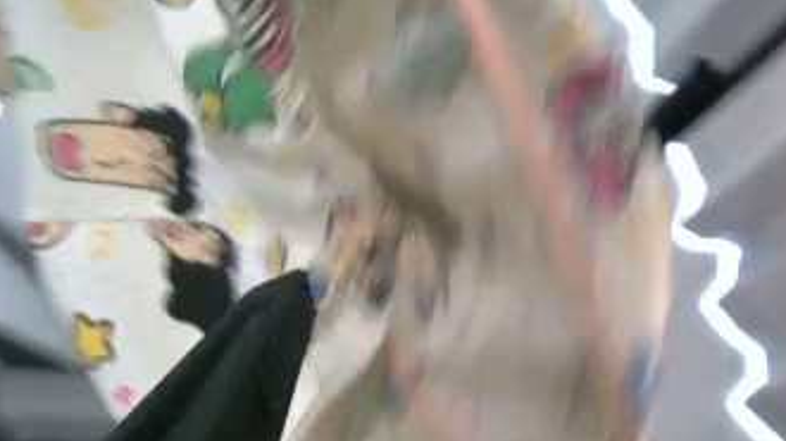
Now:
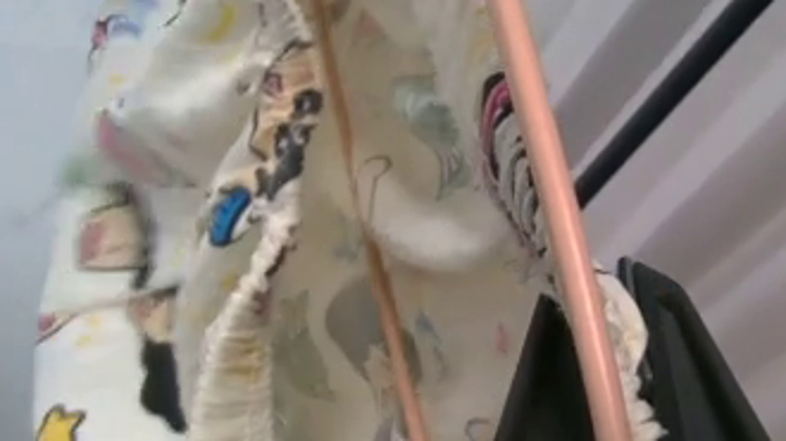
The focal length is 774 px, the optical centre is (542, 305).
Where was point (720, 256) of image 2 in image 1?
out of view
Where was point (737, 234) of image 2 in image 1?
out of view
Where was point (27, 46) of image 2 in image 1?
out of view
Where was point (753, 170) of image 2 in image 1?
out of view
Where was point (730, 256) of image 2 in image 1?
out of view
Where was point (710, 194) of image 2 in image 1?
out of view
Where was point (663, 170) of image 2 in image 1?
out of view
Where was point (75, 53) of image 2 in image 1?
out of view
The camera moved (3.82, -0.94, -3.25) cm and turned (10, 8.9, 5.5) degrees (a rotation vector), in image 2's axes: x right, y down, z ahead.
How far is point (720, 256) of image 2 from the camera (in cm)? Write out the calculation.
Match in image 1: out of view, so can't triangulate
Estimated depth: about 126.6 cm
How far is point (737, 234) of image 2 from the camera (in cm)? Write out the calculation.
Match in image 1: out of view, so can't triangulate
Estimated depth: about 122.5 cm
